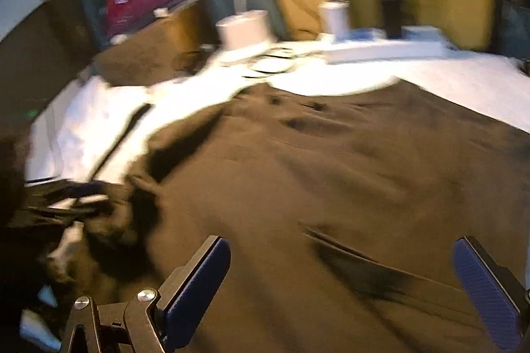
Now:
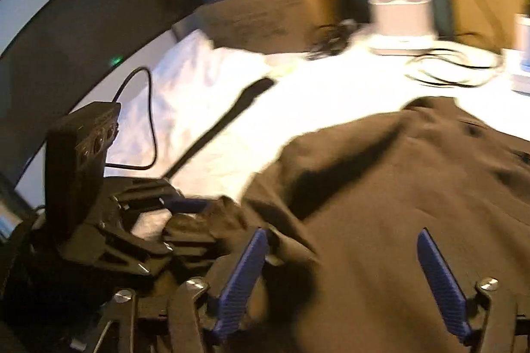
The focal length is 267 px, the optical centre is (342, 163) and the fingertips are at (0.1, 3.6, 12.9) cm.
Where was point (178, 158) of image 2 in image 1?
[89, 174]
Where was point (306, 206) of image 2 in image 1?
[161, 173]
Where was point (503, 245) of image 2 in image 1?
[287, 167]
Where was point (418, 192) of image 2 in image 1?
[230, 149]
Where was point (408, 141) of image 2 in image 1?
[227, 119]
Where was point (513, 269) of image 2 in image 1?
[296, 182]
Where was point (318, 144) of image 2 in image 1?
[165, 132]
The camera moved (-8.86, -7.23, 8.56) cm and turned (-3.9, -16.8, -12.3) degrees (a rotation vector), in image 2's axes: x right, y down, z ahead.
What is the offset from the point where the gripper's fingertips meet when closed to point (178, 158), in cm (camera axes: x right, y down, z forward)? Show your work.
In image 1: (89, 174)
Lens distortion: too large to triangulate
Depth by eye ≈ 29.0 cm
Right of the camera ≈ -20.6 cm
Down from the camera ≈ -0.7 cm
From the fingertips = (right, down, depth) − fingertips = (-20.6, -0.7, 29.0) − (0.1, 3.6, 12.9) = (-20.7, -4.3, 16.1) cm
Between the fingers? no
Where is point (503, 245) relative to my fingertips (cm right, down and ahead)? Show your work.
In image 1: (287, 167)
Lens distortion: too large to triangulate
Depth by eye ≈ 15.3 cm
Right of the camera ≈ 11.1 cm
Down from the camera ≈ 5.6 cm
From the fingertips = (right, down, depth) − fingertips = (11.1, 5.6, 15.3) − (0.1, 3.6, 12.9) = (11.0, 2.0, 2.4) cm
Between the fingers? no
